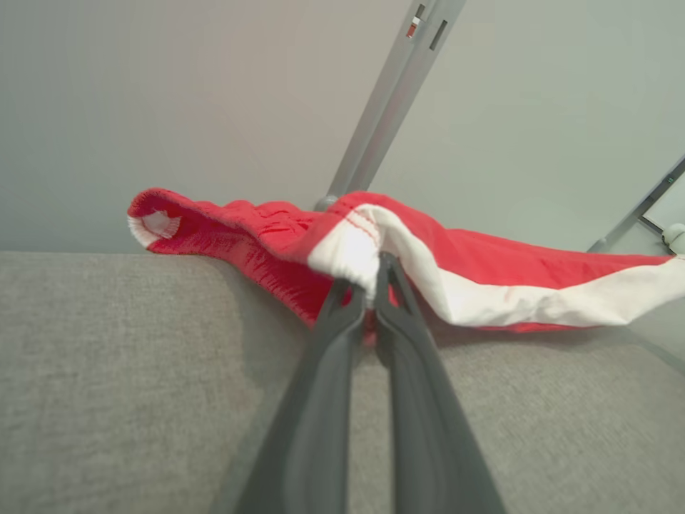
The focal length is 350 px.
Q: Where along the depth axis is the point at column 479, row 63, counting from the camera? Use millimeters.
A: 453
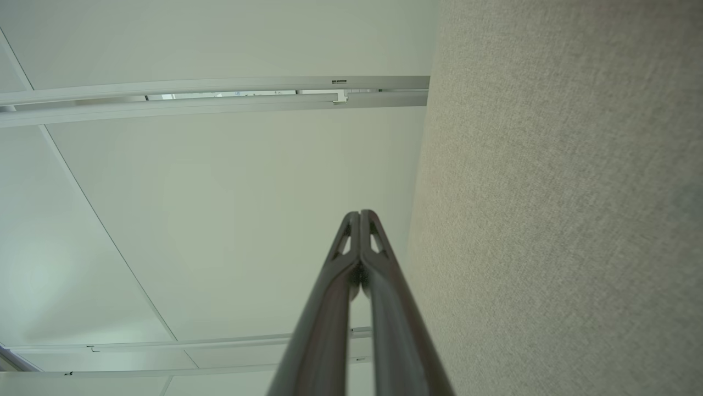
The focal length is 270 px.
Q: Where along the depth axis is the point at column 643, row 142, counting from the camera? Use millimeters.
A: 107
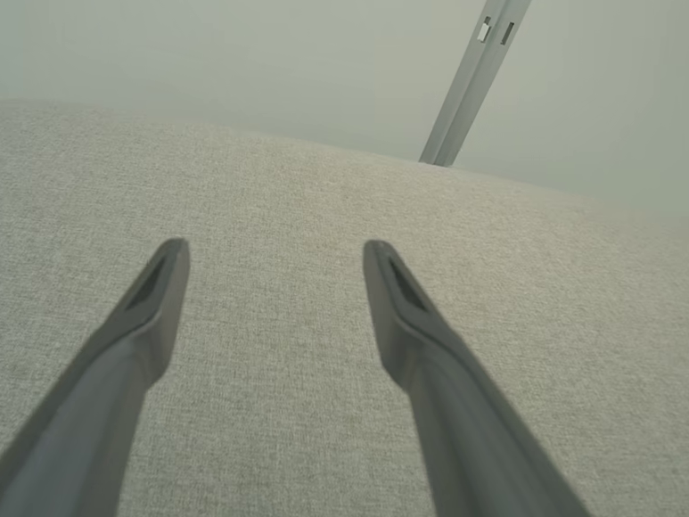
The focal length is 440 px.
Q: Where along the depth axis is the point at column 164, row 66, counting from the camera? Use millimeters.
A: 658
